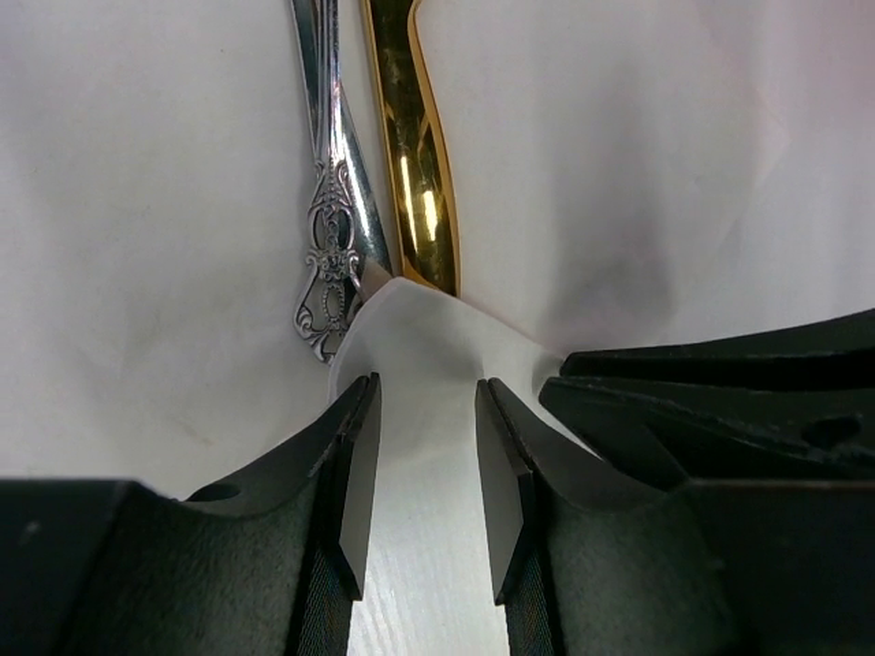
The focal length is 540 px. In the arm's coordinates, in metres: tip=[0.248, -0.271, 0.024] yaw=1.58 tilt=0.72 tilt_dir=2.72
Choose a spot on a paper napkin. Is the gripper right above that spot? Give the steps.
Paper napkin: at (427, 362)
Spot straight below the gripper: (415, 385)
Offset right in the image: about 0.003 m
Offset up in the image: about 0.007 m
Image right, in the arm's axes = (cos(yaw), sin(yaw)) = (cos(1.58), sin(1.58)) = (-0.009, 1.000)
Image up, in the arm's axes = (-sin(yaw), cos(yaw)) = (-1.000, -0.009)
Move = offset right * image right + offset up * image up = 0.003 * (-0.009, 1.000) + 0.007 * (-1.000, -0.009) = (-0.007, 0.003) m
Target = tip + move = (0.248, -0.271) + (-0.007, 0.003) = (0.241, -0.268) m
Distance to move = sqrt((-0.007)^2 + 0.003^2) = 0.008 m
Lined up (within 0.02 m)? 0.008 < 0.02, so yes
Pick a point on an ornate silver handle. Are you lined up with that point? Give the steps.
Ornate silver handle: at (328, 260)
Spot straight below the gripper: (415, 385)
Offset right in the image: about -0.025 m
Offset up in the image: about 0.038 m
Image right, in the arm's axes = (cos(yaw), sin(yaw)) = (cos(1.58), sin(1.58)) = (-0.009, 1.000)
Image up, in the arm's axes = (-sin(yaw), cos(yaw)) = (-1.000, -0.009)
Move = offset right * image right + offset up * image up = -0.025 * (-0.009, 1.000) + 0.038 * (-1.000, -0.009) = (-0.038, -0.025) m
Target = tip + move = (0.248, -0.271) + (-0.038, -0.025) = (0.210, -0.296) m
Distance to move = sqrt((-0.038)^2 + (-0.025)^2) = 0.045 m
Lined up (within 0.02 m)? 0.045 >= 0.02, so no
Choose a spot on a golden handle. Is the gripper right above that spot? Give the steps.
Golden handle: at (417, 178)
Spot straight below the gripper: (415, 385)
Offset right in the image: about -0.001 m
Offset up in the image: about 0.059 m
Image right, in the arm's axes = (cos(yaw), sin(yaw)) = (cos(1.58), sin(1.58)) = (-0.009, 1.000)
Image up, in the arm's axes = (-sin(yaw), cos(yaw)) = (-1.000, -0.009)
Move = offset right * image right + offset up * image up = -0.001 * (-0.009, 1.000) + 0.059 * (-1.000, -0.009) = (-0.059, -0.002) m
Target = tip + move = (0.248, -0.271) + (-0.059, -0.002) = (0.189, -0.273) m
Distance to move = sqrt((-0.059)^2 + (-0.002)^2) = 0.059 m
Lined up (within 0.02 m)? 0.059 >= 0.02, so no
